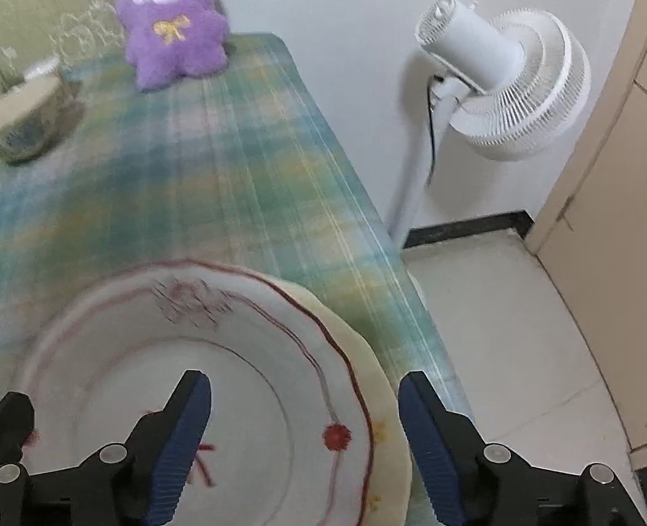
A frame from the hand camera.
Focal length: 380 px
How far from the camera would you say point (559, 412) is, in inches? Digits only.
34.0

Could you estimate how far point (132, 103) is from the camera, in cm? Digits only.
38.7

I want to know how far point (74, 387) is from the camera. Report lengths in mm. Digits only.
154

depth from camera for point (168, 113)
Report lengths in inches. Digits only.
14.4

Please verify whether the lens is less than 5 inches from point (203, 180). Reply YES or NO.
NO

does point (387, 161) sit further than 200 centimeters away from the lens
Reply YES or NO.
NO

